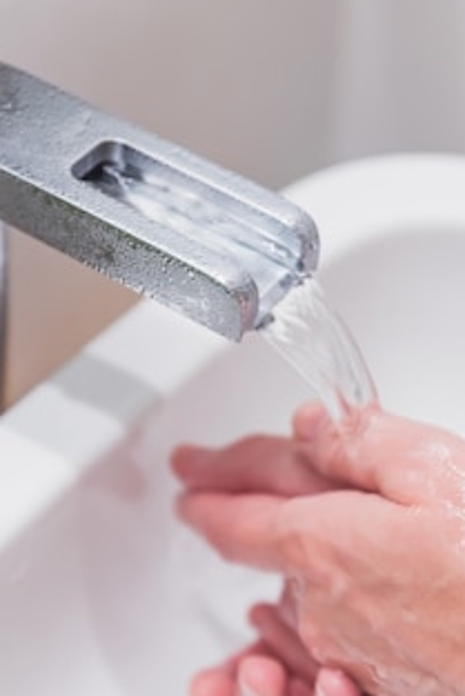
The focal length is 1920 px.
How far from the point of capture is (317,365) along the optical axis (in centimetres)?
65

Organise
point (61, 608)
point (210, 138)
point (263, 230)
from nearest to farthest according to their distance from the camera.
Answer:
1. point (263, 230)
2. point (61, 608)
3. point (210, 138)

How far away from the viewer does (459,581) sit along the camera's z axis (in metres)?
0.63

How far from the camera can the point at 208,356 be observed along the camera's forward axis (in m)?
0.75

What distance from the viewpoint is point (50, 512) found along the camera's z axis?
0.67 meters

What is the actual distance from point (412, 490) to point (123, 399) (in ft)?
0.40

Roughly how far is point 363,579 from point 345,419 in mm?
61

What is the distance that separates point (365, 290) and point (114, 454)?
0.16 metres

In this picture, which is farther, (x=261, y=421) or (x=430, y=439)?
(x=261, y=421)

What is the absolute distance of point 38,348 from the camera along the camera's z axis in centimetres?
83

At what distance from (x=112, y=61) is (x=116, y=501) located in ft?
0.65

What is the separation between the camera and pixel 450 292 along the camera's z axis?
2.71 feet

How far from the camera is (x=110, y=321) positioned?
0.89 meters

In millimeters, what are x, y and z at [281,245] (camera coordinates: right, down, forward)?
(15, -31, 590)

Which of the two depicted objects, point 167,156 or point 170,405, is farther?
point 170,405

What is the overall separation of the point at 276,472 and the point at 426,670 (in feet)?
0.36

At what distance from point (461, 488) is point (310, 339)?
8cm

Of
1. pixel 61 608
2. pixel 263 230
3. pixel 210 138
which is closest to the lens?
pixel 263 230

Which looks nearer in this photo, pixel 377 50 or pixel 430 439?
pixel 430 439

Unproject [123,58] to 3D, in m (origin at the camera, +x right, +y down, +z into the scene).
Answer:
(-0.05, -0.12, 0.81)

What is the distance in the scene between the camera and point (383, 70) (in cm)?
99

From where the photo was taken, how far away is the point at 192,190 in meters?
0.60

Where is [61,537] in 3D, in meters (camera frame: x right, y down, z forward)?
(-0.06, 0.07, 0.69)
